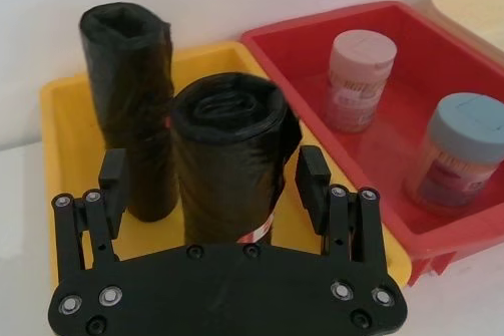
Grasp planning: width of the pink-lidded jar near column 361, row 60?
4.8 centimetres

how far between the garbage bag near column 127, row 47 and the pink-lidded jar near column 361, row 60
20.7 centimetres

Along the viewing direction, how far away is the pink-lidded jar near column 361, row 60?
32.2 centimetres

Report the depth value at the garbage bag near column 127, row 47.
20.3 centimetres

How far does the pink-lidded jar near column 361, row 60 extend at its longest?
9.2 centimetres

which is nearer, the yellow bin near column 74, row 144 or the blue-grey-lidded jar near column 475, row 130
The blue-grey-lidded jar

